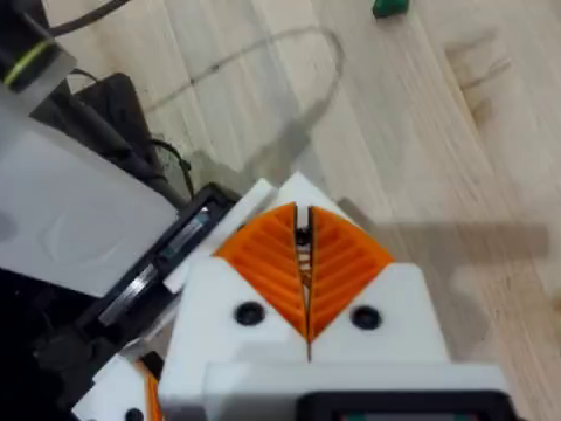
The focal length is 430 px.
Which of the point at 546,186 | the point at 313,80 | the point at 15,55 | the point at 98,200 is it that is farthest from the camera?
the point at 313,80

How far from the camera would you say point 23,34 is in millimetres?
124

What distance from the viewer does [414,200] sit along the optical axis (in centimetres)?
36.9

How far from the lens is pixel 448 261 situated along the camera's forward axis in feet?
1.18

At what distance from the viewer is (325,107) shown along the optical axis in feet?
1.29

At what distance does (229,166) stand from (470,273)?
0.778 feet

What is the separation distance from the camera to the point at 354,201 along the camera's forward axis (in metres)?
0.38

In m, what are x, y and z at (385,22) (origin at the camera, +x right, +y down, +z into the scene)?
(0.095, -0.171, 0.382)

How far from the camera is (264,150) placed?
0.41m

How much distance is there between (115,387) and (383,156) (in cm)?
27.3

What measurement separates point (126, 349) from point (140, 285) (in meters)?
0.04

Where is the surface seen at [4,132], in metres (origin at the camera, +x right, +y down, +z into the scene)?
(-0.089, -0.025, 0.142)

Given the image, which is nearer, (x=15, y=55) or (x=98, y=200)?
(x=15, y=55)

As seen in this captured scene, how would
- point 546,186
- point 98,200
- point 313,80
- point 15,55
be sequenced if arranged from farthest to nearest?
point 313,80 > point 546,186 > point 98,200 > point 15,55

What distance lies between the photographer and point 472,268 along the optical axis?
0.35 meters

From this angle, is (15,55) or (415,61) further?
(415,61)

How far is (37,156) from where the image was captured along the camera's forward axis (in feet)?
0.50

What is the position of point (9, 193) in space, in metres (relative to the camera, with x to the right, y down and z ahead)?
(-0.094, -0.006, 0.153)

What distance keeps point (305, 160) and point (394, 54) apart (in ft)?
0.41

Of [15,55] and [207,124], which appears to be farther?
[207,124]

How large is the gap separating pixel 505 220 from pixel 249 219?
0.808 feet

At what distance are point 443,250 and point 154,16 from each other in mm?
365

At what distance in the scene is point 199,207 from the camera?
0.20m
